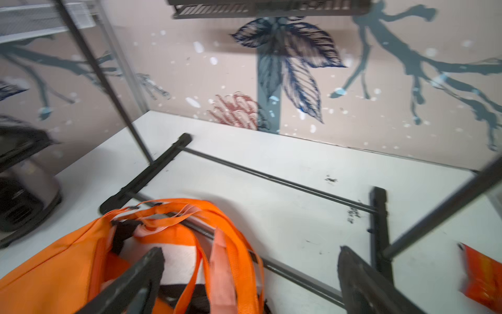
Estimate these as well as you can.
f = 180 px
<question>For alignment with the bag at <61, 278>, is a left correction of the hand required?
[a] No
[b] Yes</question>
<answer>b</answer>
<question>Report the distance the bag at <61, 278> lies ahead of the fingertips along the gripper's heading.
[a] 0.064 meters
[b] 0.113 meters</question>
<answer>a</answer>
<question>Is the bag at <61, 278> higher or lower than the gripper's aim point in the wrist camera, and by what distance?
[a] up by 0.133 meters
[b] down by 0.133 meters</question>
<answer>b</answer>
